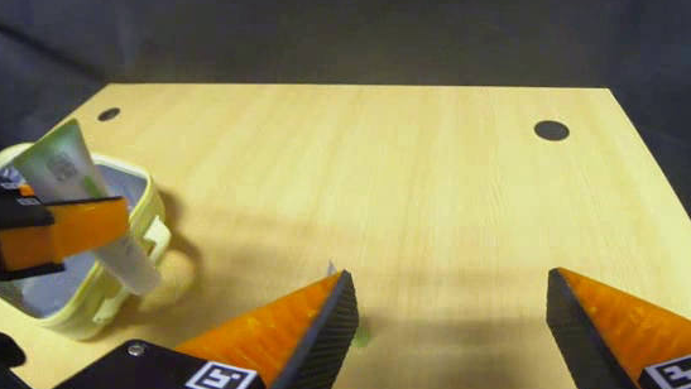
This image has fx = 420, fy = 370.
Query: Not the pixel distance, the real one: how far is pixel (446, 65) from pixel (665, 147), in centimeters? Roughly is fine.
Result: about 44 cm
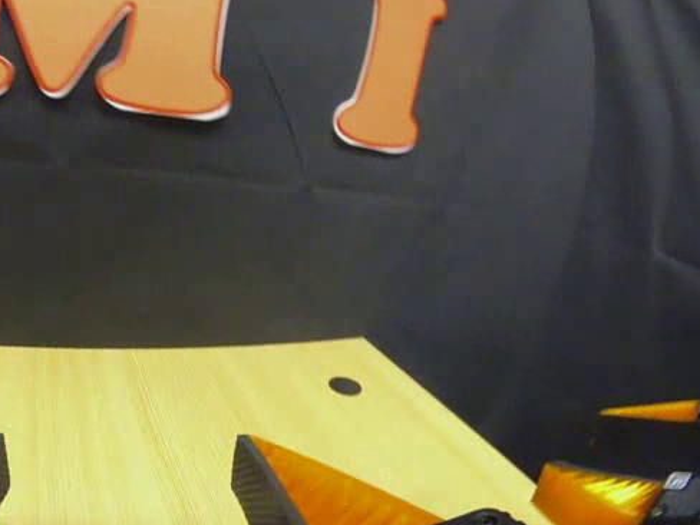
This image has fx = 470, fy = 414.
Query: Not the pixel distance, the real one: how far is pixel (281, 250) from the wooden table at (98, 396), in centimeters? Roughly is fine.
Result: about 36 cm
